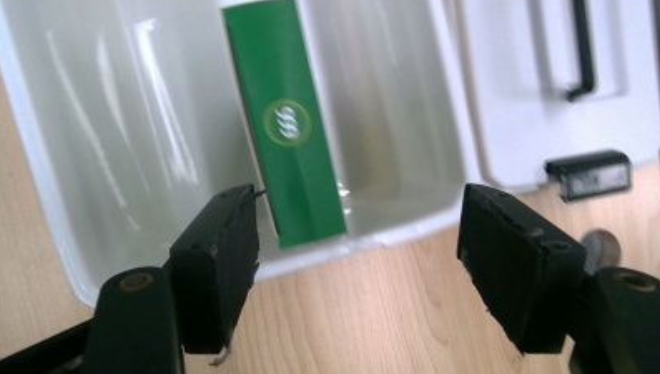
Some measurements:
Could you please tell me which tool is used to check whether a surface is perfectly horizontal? A spirit level
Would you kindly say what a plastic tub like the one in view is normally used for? It is normally used for storing or carrying things.
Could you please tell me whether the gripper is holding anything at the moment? No, the gripper's jaws are open and are not holding anything.
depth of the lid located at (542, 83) 28.1cm
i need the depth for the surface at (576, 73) 28.5cm
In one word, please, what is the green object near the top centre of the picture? Box
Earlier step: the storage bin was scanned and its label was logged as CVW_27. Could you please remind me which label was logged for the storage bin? CVW_27
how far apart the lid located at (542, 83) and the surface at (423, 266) 17.2cm
